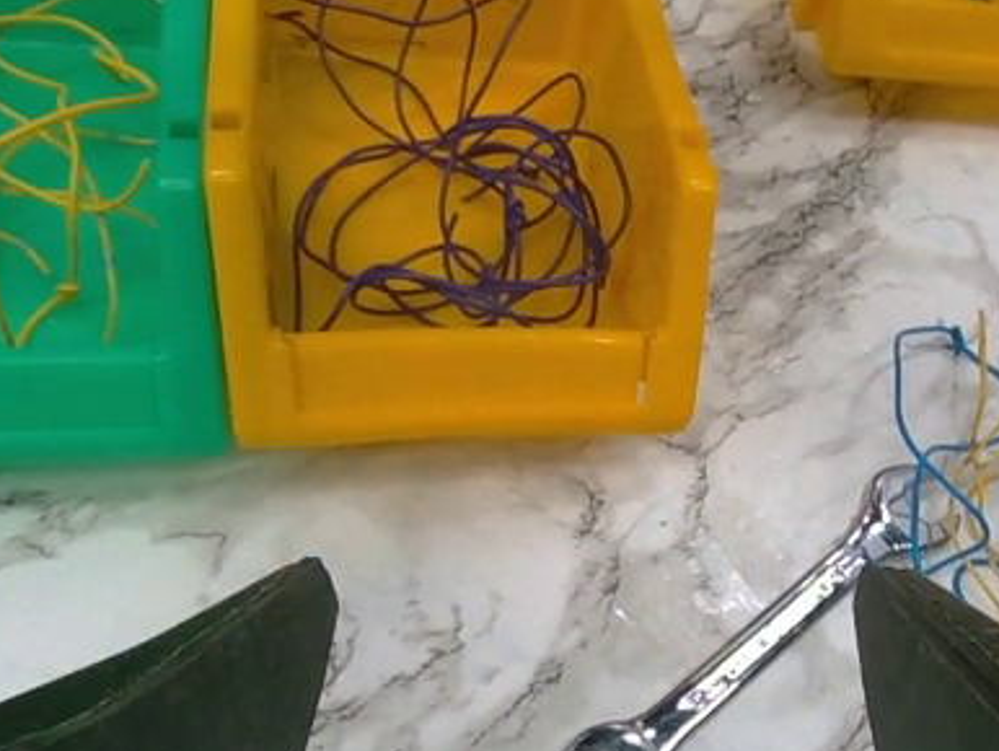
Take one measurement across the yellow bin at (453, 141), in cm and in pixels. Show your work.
True size ≈ 12.1 cm
Edge pixels: (208, 141), (707, 141)
Apparent size = 707 - 208 = 499 px
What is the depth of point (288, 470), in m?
0.281
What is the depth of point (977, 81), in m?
0.385
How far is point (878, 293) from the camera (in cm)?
35.5
